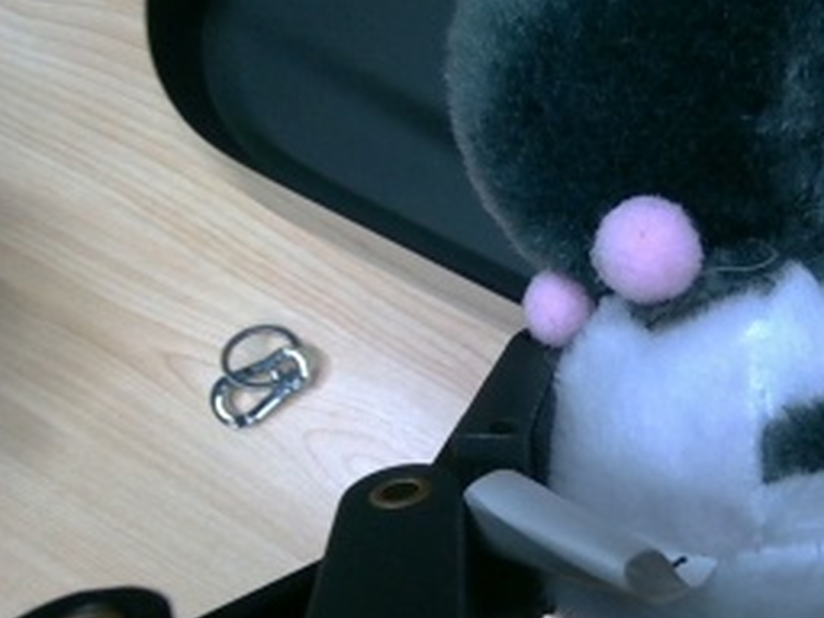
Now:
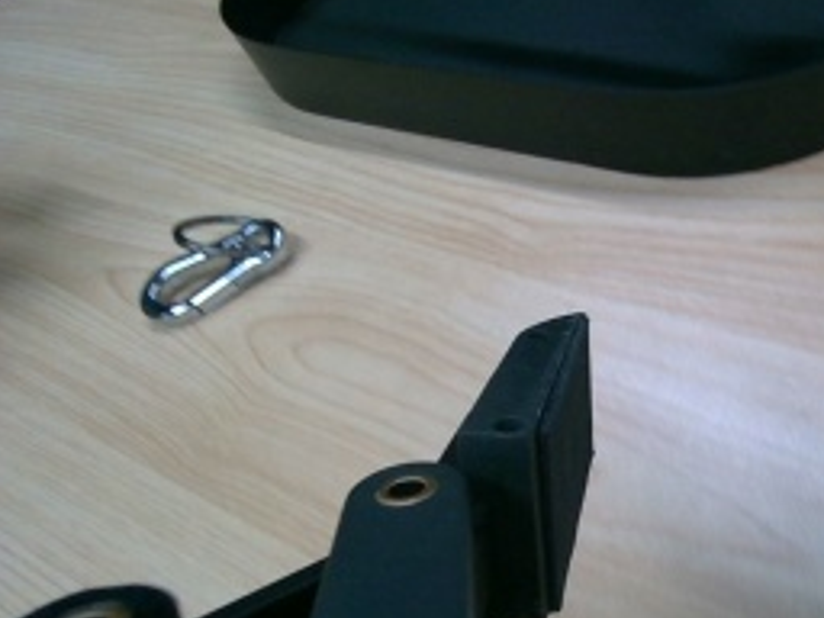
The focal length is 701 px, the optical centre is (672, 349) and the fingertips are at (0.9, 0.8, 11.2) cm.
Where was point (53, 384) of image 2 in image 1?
[172, 465]
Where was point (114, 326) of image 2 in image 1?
[197, 418]
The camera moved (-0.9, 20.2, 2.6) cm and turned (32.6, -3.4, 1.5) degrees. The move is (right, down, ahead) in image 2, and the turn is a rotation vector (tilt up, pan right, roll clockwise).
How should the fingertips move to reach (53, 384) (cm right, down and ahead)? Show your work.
In image 1: (172, 465)
Lens distortion: small
With the camera's turn undone = (172, 465) rotated by (-32.6, 3.4, -1.5) degrees = (95, 979)
Disparity in y = 979 - 384 = 595 px
Pixels from centre = 979 - 349 = 630 px
Depth = (focal length · move down - pixels from centre · move ahead) / disparity = (701 · 20.2 - 630 · 2.6) / 595 = (14160.2 - 1638) / 595 = 12522.2 / 595 = 21.0 cm
Right of the camera ≈ -18.8 cm
Down from the camera ≈ 1.1 cm
Offset = (right, down, depth) - fingertips = (-18.8, 1.1, 21.0) - (0.9, 0.8, 11.2) = (-19.7, 0.3, 9.8) cm
Between the fingers? no
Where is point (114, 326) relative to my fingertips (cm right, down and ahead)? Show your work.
In image 1: (197, 418)
Lens distortion: small
With the camera's turn undone = (197, 418) rotated by (-32.6, 3.4, -1.5) degrees = (149, 903)
Disparity in y = 903 - 326 = 577 px
Pixels from centre = 903 - 349 = 554 px
Depth = (focal length · move down - pixels from centre · move ahead) / disparity = (701 · 20.2 - 554 · 2.6) / 577 = (14160.2 - 1440.4) / 577 = 12719.8 / 577 = 22.0 cm
Right of the camera ≈ -17.7 cm
Down from the camera ≈ -0.7 cm
Offset = (right, down, depth) - fingertips = (-17.7, -0.7, 22.0) - (0.9, 0.8, 11.2) = (-18.6, -1.5, 10.8) cm
Between the fingers? no
